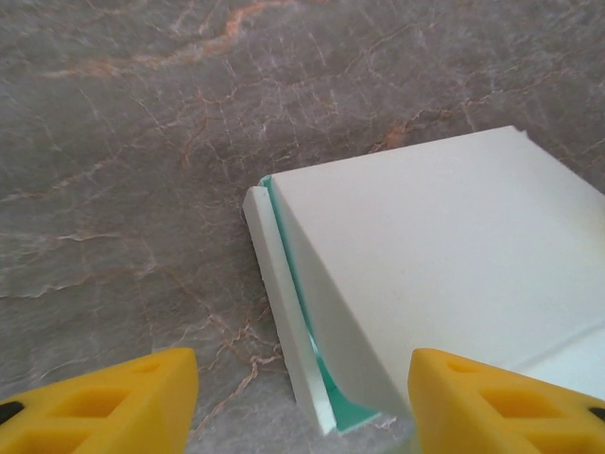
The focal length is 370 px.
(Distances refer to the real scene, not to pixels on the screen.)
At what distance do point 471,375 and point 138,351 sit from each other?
0.458 feet

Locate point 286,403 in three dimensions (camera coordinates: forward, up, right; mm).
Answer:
(177, -84, -5)

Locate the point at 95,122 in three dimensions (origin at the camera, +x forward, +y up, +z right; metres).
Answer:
(0.176, 0.050, -0.097)

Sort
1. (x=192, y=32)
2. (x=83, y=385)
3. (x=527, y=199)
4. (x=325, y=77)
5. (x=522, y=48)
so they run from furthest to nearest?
(x=522, y=48), (x=325, y=77), (x=192, y=32), (x=527, y=199), (x=83, y=385)

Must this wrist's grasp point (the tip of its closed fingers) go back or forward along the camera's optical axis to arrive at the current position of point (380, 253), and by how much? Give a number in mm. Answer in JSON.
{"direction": "forward", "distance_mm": 40}

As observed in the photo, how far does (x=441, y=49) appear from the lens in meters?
0.254

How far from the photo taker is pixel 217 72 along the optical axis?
200mm

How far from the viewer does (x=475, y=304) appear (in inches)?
4.94

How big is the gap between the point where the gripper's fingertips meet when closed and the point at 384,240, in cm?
6.2

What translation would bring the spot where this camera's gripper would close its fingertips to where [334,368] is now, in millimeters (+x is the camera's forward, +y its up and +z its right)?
(44, -17, 12)

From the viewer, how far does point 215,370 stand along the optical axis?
0.559 feet

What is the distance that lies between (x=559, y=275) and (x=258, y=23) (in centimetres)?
19.8

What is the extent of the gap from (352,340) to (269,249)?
0.052 meters

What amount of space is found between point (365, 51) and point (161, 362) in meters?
0.220

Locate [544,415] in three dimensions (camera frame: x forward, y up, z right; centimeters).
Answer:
(6.6, -3.3, 4.4)

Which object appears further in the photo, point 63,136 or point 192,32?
point 192,32

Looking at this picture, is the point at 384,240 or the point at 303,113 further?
the point at 303,113

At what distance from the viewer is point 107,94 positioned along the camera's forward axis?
18.0cm

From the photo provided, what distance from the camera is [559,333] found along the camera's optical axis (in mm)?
123

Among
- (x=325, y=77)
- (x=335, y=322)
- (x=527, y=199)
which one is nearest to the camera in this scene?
(x=335, y=322)

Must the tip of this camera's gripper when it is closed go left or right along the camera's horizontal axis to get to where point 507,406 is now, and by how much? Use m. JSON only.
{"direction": "right", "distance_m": 0.040}

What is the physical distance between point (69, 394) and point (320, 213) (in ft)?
0.319

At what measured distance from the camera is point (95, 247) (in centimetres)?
16.6

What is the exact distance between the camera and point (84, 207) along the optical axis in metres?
0.168

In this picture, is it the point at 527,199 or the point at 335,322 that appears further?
the point at 527,199

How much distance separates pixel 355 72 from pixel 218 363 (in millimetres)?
183

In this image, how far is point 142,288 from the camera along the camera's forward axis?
168 mm
